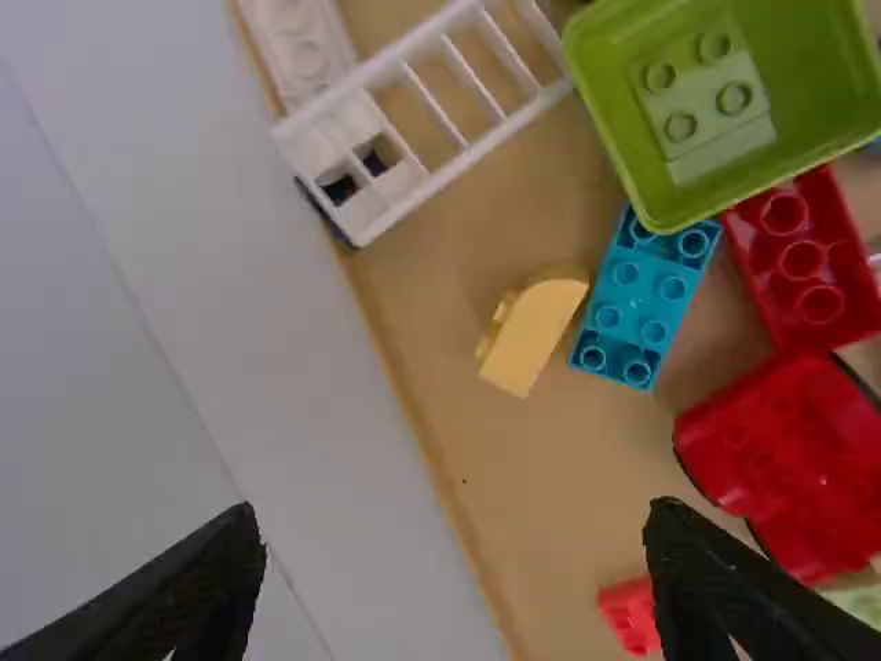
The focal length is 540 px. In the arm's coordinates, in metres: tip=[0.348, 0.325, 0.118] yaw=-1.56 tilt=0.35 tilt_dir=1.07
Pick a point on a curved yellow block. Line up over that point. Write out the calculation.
Curved yellow block: pixel (533, 316)
Spot straight below the gripper: (545, 350)
Gap right in the picture ~ -0.005 m
Gap up in the picture ~ 0.012 m
Picture right, in the arm's axes = (cos(yaw), sin(yaw)) = (cos(-1.56), sin(-1.56)) = (0.011, -1.000)
Picture up, in the arm's axes = (-sin(yaw), cos(yaw)) = (1.000, 0.011)
Move = gap right * picture right + gap up * picture up = -0.005 * (0.011, -1.000) + 0.012 * (1.000, 0.011) = (0.012, 0.005) m
Goal = tip + move = (0.348, 0.325) + (0.012, 0.005) = (0.360, 0.330) m
Length of the move = sqrt(0.012**2 + 0.005**2) = 0.013 m
Lined up to begin with (within 0.02 m)? 0.013 < 0.02, so yes
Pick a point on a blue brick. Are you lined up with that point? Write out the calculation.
Blue brick: pixel (650, 274)
Spot straight below the gripper: (545, 350)
Gap right in the picture ~ 0.033 m
Gap up in the picture ~ 0.027 m
Picture right, in the arm's axes = (cos(yaw), sin(yaw)) = (cos(-1.56), sin(-1.56)) = (0.011, -1.000)
Picture up, in the arm's axes = (-sin(yaw), cos(yaw)) = (1.000, 0.011)
Move = gap right * picture right + gap up * picture up = 0.033 * (0.011, -1.000) + 0.027 * (1.000, 0.011) = (0.027, -0.033) m
Goal = tip + move = (0.348, 0.325) + (0.027, -0.033) = (0.375, 0.292) m
Length of the move = sqrt(0.027**2 + (-0.033)**2) = 0.043 m
Lined up (within 0.02 m)? 0.043 >= 0.02, so no
